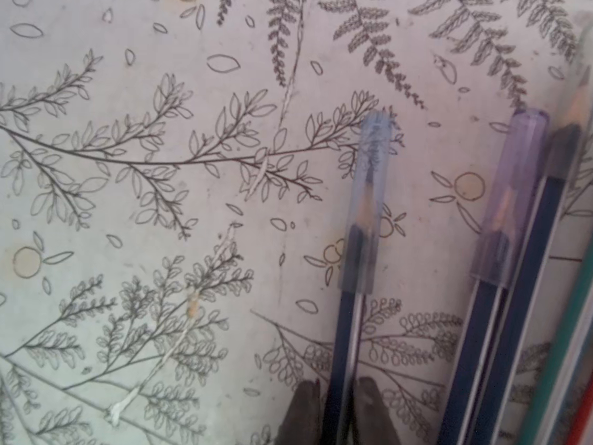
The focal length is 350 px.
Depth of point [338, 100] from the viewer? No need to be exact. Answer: That's 4 in.
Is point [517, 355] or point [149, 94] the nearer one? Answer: Pretty sure it's point [517, 355].
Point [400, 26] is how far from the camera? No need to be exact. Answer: That's 4 in.
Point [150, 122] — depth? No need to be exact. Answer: 5 in.
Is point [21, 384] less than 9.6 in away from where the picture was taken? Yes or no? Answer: yes
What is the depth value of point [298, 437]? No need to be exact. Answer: Around 3 in.
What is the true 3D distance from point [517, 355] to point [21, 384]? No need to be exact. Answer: It's about 6 in.
